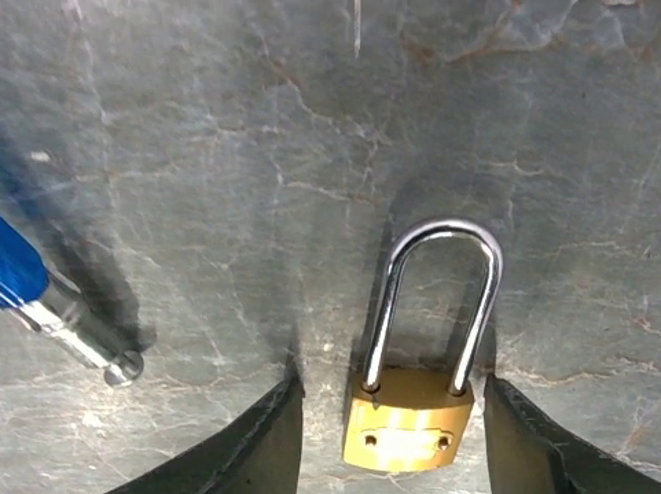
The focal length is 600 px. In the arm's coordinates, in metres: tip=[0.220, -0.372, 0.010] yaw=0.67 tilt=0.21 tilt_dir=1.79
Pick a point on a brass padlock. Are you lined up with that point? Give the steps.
Brass padlock: pixel (410, 410)
Where the gripper would land: (393, 393)
Gap right in the image ≈ 0.003 m
Gap up in the image ≈ 0.004 m
Image right, in the arm's axes = (cos(yaw), sin(yaw)) = (cos(0.67), sin(0.67)) = (0.784, 0.621)
Image up, in the arm's axes = (-sin(yaw), cos(yaw)) = (-0.621, 0.784)
Move = gap right × image right + gap up × image up = 0.003 × (0.784, 0.621) + 0.004 × (-0.621, 0.784) = (0.000, 0.005) m
Target = tip + move = (0.220, -0.372) + (0.000, 0.005) = (0.220, -0.367) m
Length of the move = √(0.000² + 0.005²) = 0.005 m
Lined up (within 0.02 m)? 0.005 < 0.02, so yes
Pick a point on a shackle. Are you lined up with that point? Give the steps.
Shackle: pixel (441, 228)
Where the gripper would land: (393, 393)
Gap right in the image ≈ 0.009 m
Gap up in the image ≈ 0.047 m
Image right, in the arm's axes = (cos(yaw), sin(yaw)) = (cos(0.67), sin(0.67)) = (0.784, 0.621)
Image up, in the arm's axes = (-sin(yaw), cos(yaw)) = (-0.621, 0.784)
Move = gap right × image right + gap up × image up = 0.009 × (0.784, 0.621) + 0.047 × (-0.621, 0.784) = (-0.022, 0.042) m
Target = tip + move = (0.220, -0.372) + (-0.022, 0.042) = (0.198, -0.330) m
Length of the move = √((-0.022)² + 0.042²) = 0.047 m
Lined up (within 0.02 m)? 0.047 ≥ 0.02, so no
